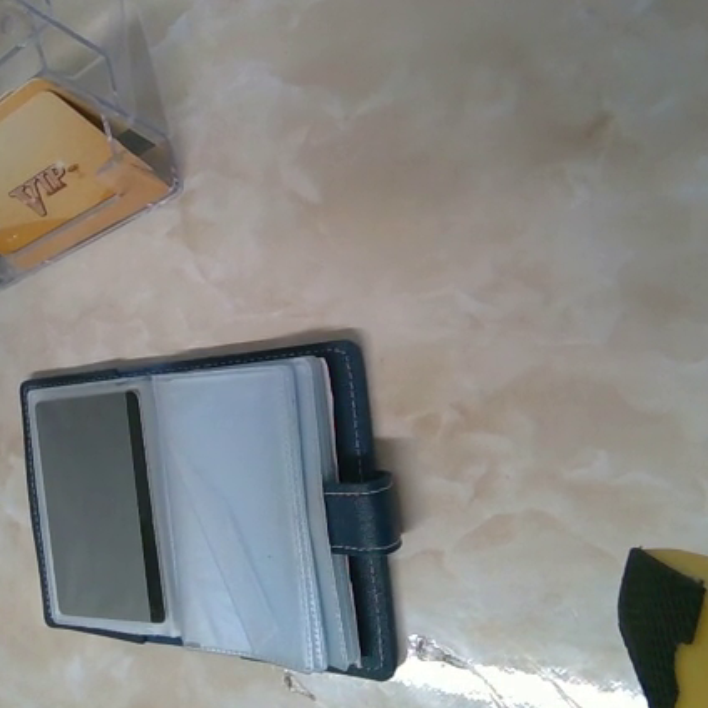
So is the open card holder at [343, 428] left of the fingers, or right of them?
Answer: right
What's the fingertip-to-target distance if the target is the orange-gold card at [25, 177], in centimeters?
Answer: 19.1 cm
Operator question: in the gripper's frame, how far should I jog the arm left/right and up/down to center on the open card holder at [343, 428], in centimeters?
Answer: right 1.3 cm, down 4.1 cm
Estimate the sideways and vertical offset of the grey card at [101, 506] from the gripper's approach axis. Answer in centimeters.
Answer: left 7.5 cm, down 9.3 cm
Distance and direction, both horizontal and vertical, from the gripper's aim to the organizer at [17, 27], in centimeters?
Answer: left 12.0 cm, up 7.0 cm
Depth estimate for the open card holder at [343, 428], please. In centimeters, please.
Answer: 20.1 cm
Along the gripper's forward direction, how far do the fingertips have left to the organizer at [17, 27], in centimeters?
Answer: 23.7 cm
